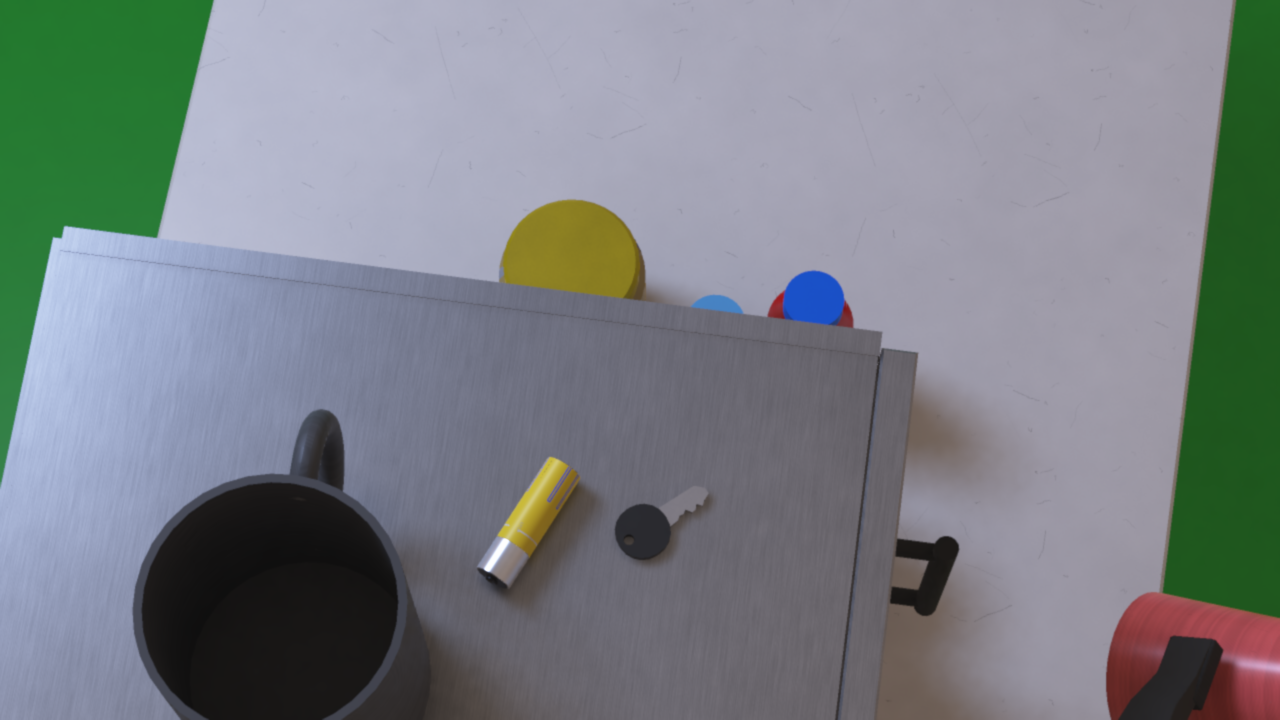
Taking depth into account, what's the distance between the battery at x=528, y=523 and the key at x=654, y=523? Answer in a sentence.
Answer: That's roughly 4.8 cm.
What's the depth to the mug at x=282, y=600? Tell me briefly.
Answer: About 110.3 cm from the camera.
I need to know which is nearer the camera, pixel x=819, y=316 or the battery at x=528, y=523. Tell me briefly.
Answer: Looks like the battery at x=528, y=523.
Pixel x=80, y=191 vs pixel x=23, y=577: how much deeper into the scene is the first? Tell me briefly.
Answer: Around 147.8 cm, I think.
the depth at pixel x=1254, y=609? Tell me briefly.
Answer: 247.1 cm or so.
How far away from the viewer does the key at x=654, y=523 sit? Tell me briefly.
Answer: Looks like 111.3 cm.
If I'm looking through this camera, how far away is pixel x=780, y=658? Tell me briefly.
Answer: About 110.0 cm from the camera.
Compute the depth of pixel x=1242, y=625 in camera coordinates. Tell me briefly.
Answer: Looks like 123.1 cm.
